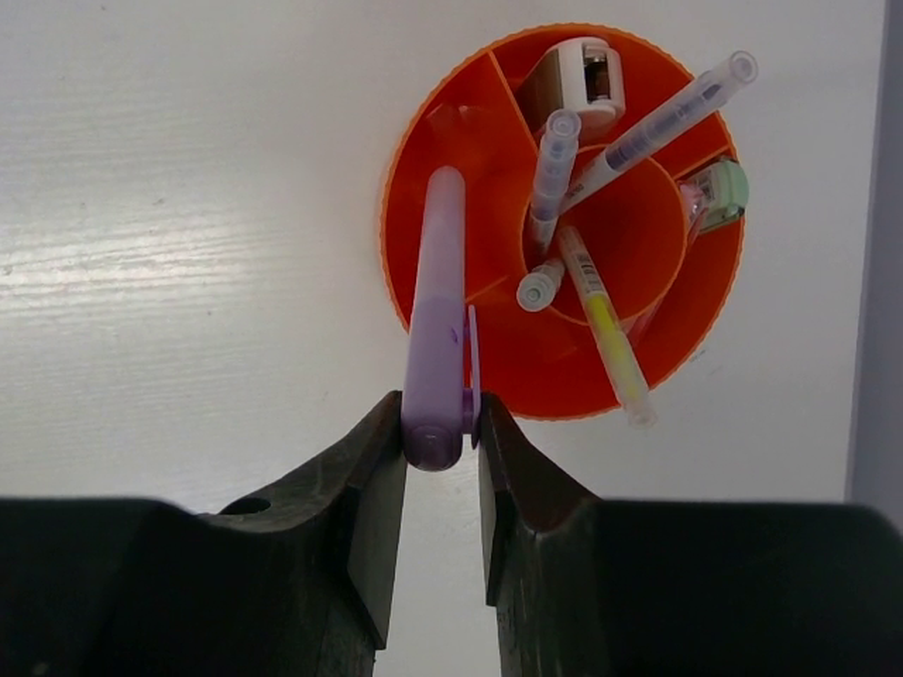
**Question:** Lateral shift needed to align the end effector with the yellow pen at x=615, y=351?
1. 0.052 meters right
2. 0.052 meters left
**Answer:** 1

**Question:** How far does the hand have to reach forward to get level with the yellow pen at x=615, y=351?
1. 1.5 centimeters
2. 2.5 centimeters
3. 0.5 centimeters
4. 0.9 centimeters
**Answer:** 2

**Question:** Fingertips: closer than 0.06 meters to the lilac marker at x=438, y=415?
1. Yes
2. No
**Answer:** 1

